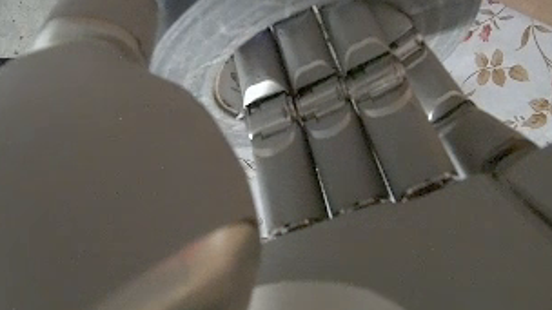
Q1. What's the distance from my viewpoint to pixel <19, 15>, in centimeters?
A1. About 83.7 centimeters.

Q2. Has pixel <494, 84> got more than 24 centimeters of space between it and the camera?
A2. Yes.

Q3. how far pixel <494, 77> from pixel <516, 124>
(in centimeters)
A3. About 6.3 centimeters.

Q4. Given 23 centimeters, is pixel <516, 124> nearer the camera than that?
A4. No.

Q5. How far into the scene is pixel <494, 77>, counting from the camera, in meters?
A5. About 0.526 meters.

